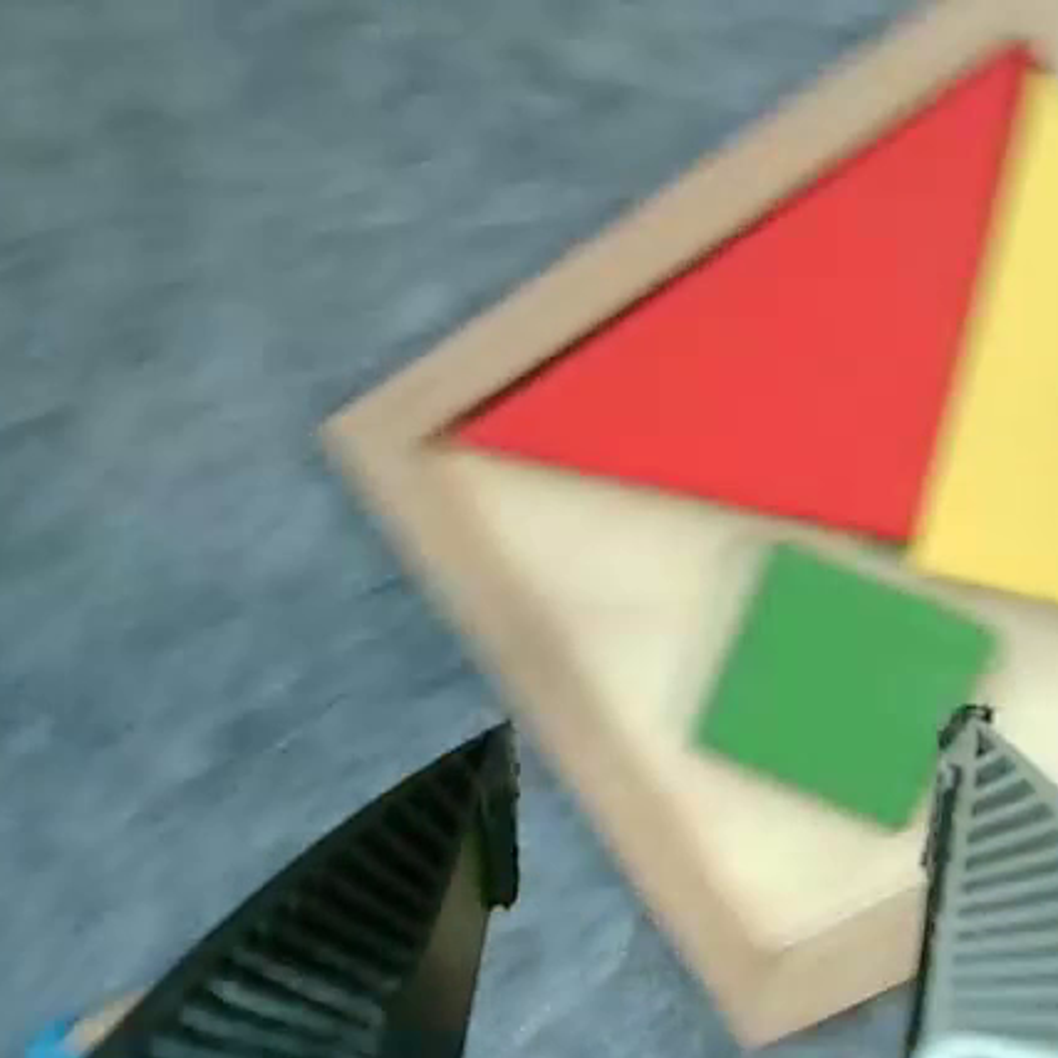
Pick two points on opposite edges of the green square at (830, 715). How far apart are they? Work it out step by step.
Physical size ≈ 3.4 cm
Edges: (798, 788), (890, 582)
Size in pixels = √((890 - 798)² + (788 - 582)²) = 226 px
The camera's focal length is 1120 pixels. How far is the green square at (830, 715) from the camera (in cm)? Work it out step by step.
Depth = focal length × physical size / size in pixels = 1120 × 3.4 / 226 = 16.8 cm
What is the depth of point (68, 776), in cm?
19.3
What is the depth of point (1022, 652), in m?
0.169
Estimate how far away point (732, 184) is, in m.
0.152
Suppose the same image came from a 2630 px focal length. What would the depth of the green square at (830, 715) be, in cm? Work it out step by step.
Depth = focal length × physical size / size in pixels = 2630 × 3.4 / 226 = 39.6 cm
